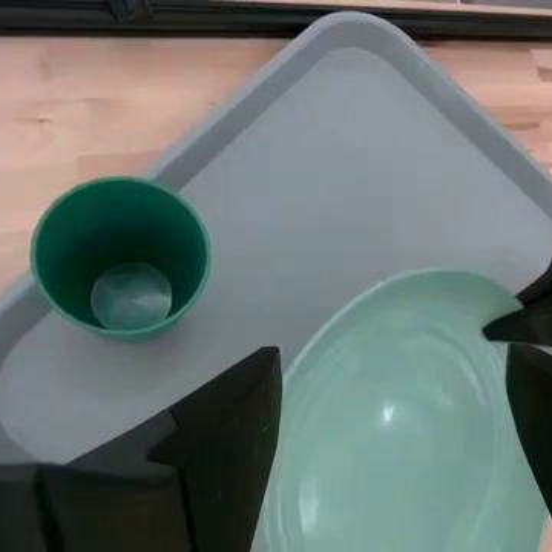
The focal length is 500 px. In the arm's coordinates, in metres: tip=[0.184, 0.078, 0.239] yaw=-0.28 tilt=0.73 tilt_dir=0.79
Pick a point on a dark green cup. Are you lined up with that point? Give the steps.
Dark green cup: at (120, 247)
Where the gripper would land if lowered vertically: (213, 405)
Gap right in the image ~ -0.069 m
Gap up in the image ~ 0.094 m
Image right, in the arm's axes = (cos(yaw), sin(yaw)) = (cos(-0.28), sin(-0.28)) = (0.961, -0.276)
Image up, in the arm's axes = (-sin(yaw), cos(yaw)) = (0.276, 0.961)
Move = gap right * image right + gap up * image up = -0.069 * (0.961, -0.276) + 0.094 * (0.276, 0.961) = (-0.040, 0.109) m
New position = tip + move = (0.184, 0.078) + (-0.040, 0.109) = (0.144, 0.187) m
Length of the move = sqrt((-0.040)**2 + 0.109**2) = 0.116 m
Lined up (within 0.02 m)? 0.116 >= 0.02, so no
